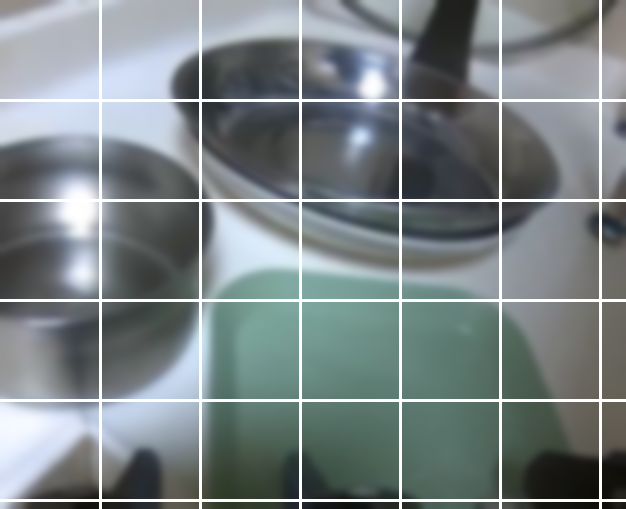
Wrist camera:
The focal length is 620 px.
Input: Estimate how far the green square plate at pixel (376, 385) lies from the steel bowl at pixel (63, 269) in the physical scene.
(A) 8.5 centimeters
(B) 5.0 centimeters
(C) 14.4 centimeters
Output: (C) 14.4 centimeters
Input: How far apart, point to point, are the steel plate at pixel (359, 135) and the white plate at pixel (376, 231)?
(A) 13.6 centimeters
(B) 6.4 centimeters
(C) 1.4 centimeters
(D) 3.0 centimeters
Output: (A) 13.6 centimeters
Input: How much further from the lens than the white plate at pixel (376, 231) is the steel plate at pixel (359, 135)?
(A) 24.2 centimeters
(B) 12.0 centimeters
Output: (B) 12.0 centimeters
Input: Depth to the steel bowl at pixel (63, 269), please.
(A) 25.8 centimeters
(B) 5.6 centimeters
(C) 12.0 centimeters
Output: (A) 25.8 centimeters
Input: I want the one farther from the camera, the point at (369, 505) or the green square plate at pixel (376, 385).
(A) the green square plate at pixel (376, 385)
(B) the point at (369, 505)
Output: (A) the green square plate at pixel (376, 385)
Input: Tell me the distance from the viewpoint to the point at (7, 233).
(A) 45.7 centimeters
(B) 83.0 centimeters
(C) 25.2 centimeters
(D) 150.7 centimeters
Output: (C) 25.2 centimeters
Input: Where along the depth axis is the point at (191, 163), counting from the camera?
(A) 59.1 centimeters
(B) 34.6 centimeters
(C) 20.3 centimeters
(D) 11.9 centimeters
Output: (B) 34.6 centimeters
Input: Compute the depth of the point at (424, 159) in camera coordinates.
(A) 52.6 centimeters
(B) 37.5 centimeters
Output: (B) 37.5 centimeters
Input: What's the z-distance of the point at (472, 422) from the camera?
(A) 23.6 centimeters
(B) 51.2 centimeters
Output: (A) 23.6 centimeters
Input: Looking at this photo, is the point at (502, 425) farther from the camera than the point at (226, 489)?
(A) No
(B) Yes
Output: (B) Yes
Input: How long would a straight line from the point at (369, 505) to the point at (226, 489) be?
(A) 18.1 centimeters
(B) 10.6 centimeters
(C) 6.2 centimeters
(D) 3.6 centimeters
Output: (B) 10.6 centimeters
